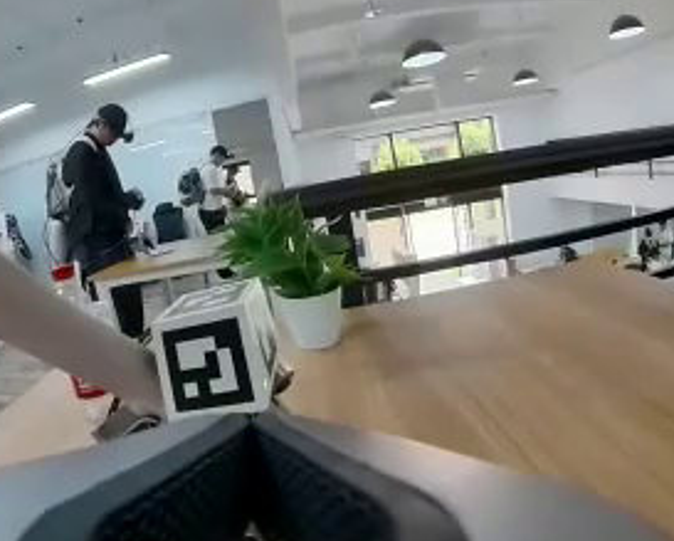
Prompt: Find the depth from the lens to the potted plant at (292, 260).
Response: 0.58 m from the camera.

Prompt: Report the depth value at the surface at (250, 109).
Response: Estimated at 5.25 m.

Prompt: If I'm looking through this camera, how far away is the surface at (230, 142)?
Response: It's about 5.32 m away.

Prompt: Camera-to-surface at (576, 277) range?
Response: It's roughly 0.75 m from the lens.

